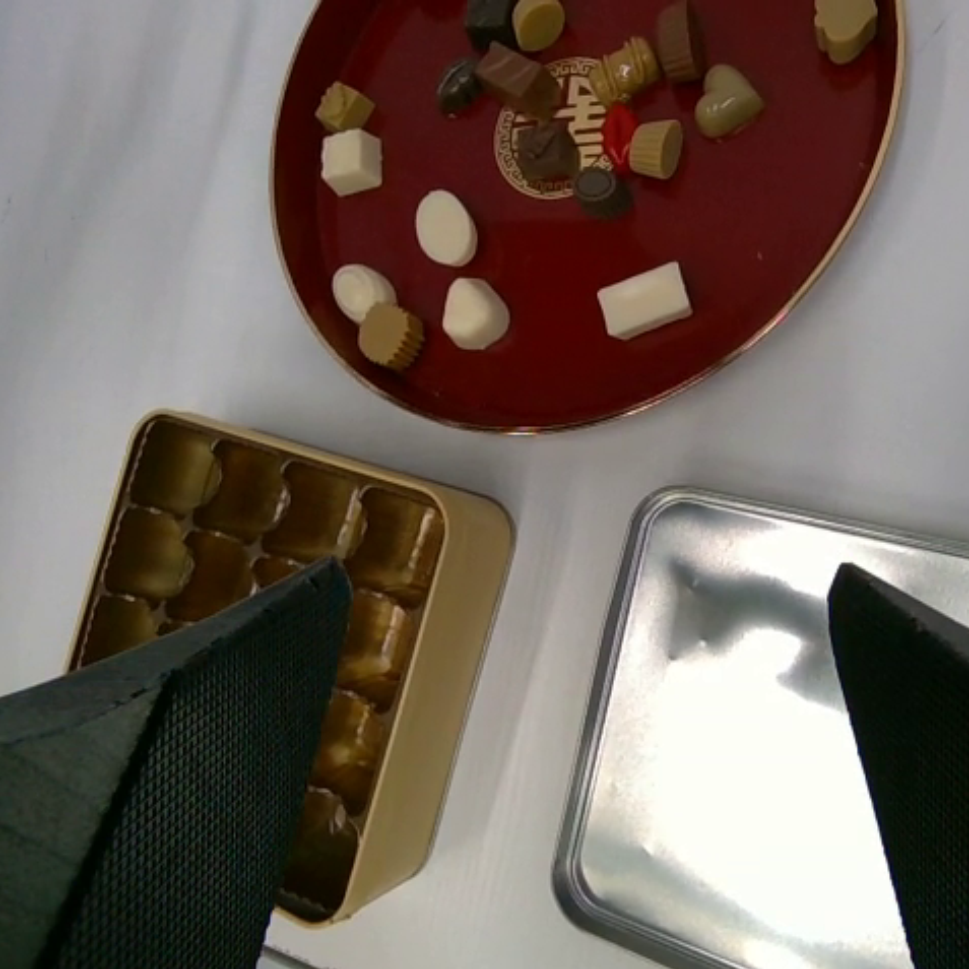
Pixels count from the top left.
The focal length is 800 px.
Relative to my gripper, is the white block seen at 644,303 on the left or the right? With the gripper as reference, the white block seen at 644,303 sits to the right.
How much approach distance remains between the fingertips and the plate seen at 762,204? The gripper's remaining advance to be level with the plate seen at 762,204 is 22.6 cm.
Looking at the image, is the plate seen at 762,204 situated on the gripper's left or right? Aligning the TCP with the plate seen at 762,204 requires a shift to the right.
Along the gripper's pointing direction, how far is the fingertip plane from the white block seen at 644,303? Looking down the gripper's axis, the fingertips are behind the white block seen at 644,303 by 19.0 cm.
